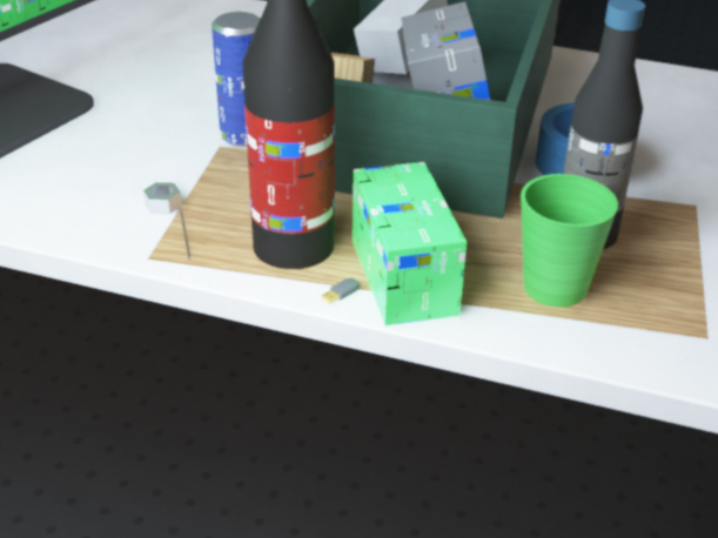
For my depth test, please say which of the bottle seen at (610, 109) and the spot at pixel (591, 423) is the farther object.
Answer: the spot at pixel (591, 423)
Estimate how far the box seen at (444, 52) lies from the cup seen at (563, 246) in the physical scene. Give it in millimetres.
Answer: 251 millimetres
For this image, determine the depth of the USB stick seen at (341, 290). Give it in millimetres.
Answer: 905 millimetres
Tell me if the box seen at (444, 52) is farther away than the spot at pixel (296, 102). Write 1 for yes and 0 for no.
Answer: 1
